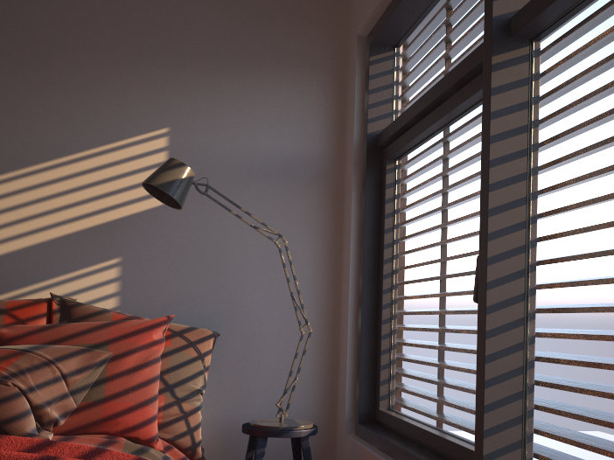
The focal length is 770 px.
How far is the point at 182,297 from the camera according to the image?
3.76 meters

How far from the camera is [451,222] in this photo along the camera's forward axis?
2.88m

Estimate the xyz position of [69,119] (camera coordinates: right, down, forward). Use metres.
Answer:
(-1.12, -0.52, 3.76)

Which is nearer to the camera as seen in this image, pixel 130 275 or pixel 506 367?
pixel 506 367

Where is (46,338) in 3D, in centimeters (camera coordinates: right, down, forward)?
(-103, 43, 308)

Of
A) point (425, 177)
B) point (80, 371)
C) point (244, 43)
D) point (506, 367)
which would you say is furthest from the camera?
point (244, 43)

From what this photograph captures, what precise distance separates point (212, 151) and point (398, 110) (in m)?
0.93

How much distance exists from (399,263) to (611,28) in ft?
5.86

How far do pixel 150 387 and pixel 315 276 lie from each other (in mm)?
1163

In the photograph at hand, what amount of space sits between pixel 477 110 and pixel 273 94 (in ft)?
4.88

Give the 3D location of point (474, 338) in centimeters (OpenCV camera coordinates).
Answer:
(57, 37, 259)

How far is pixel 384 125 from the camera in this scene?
377 centimetres

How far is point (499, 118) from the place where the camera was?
228cm

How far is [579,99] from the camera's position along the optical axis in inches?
79.1

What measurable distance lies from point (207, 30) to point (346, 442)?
2124mm

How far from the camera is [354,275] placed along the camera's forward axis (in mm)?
3722

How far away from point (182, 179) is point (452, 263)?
1.17 meters

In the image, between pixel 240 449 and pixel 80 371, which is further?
pixel 240 449

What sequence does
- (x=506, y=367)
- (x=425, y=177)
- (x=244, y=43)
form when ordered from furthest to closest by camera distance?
(x=244, y=43)
(x=425, y=177)
(x=506, y=367)

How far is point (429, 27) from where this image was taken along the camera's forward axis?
3290 millimetres

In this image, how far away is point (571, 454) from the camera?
1911mm

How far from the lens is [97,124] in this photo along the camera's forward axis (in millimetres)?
3780

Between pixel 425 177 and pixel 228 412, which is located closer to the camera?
pixel 425 177
